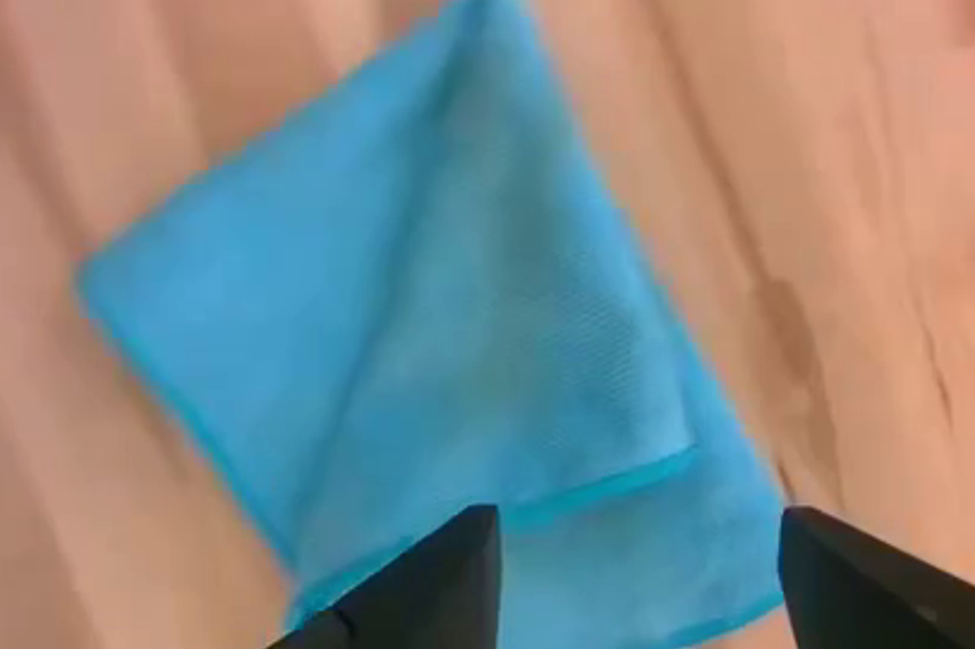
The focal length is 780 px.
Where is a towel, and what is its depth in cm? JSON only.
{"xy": [382, 305], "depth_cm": 23.0}
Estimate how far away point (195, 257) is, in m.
0.227
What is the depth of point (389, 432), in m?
0.229
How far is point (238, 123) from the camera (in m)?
0.233
